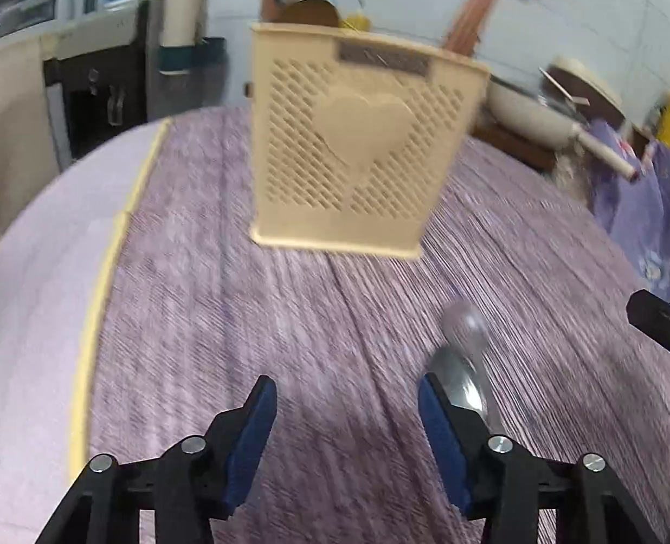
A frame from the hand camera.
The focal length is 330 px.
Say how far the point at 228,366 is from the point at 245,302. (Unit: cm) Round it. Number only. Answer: 5
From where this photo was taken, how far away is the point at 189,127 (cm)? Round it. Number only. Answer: 42
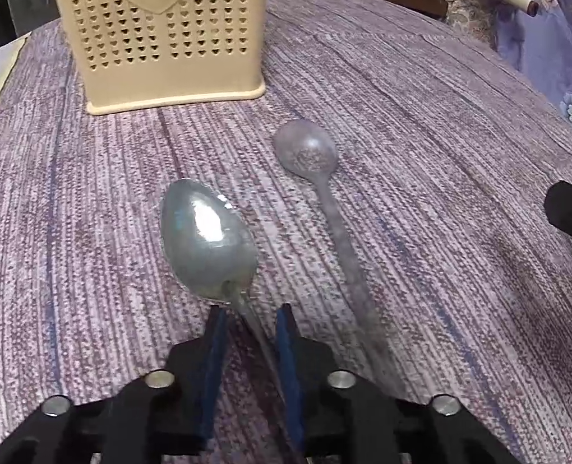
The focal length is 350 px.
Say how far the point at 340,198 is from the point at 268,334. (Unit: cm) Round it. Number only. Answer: 8
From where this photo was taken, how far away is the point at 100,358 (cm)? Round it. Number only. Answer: 11
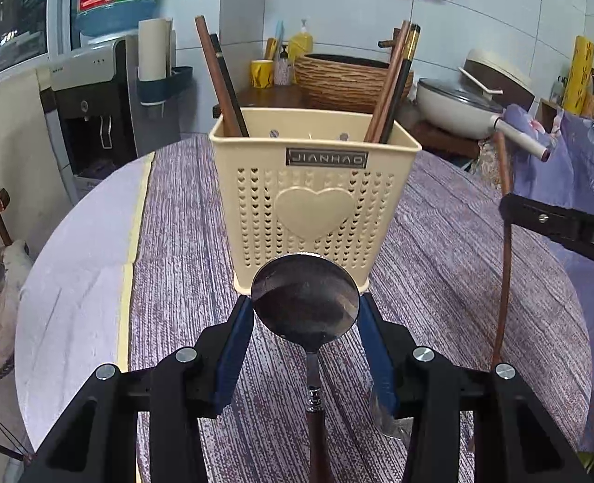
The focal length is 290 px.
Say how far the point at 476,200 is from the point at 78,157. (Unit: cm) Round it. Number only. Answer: 109
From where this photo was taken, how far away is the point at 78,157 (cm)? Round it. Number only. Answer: 70
